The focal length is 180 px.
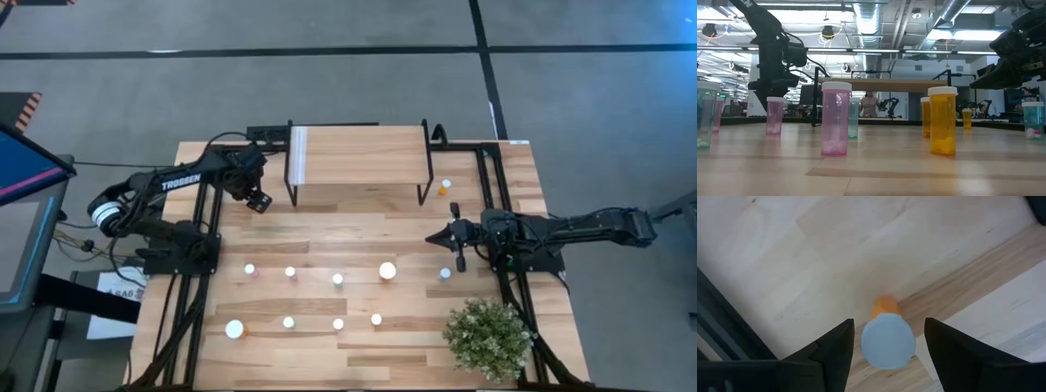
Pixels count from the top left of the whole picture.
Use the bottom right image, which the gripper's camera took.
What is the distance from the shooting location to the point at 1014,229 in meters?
0.13

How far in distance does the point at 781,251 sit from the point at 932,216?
11.9cm

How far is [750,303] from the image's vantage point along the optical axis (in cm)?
14.9

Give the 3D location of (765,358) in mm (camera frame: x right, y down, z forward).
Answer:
(-94, 55, 153)

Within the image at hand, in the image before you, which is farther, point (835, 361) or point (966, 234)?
point (966, 234)

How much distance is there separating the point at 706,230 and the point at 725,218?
0.02m

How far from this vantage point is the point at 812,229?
0.14 m

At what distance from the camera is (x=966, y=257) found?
0.13m

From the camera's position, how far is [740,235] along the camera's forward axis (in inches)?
5.43

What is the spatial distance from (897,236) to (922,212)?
0.02 metres

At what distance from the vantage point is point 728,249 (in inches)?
5.53

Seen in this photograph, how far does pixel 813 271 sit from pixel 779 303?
0.134 feet

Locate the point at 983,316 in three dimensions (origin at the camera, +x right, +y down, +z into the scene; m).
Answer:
(0.090, 0.017, 0.143)

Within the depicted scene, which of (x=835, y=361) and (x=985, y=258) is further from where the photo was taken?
(x=985, y=258)

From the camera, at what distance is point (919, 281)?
0.14 m

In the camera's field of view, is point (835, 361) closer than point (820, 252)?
Yes

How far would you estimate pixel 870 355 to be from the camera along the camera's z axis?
85 mm
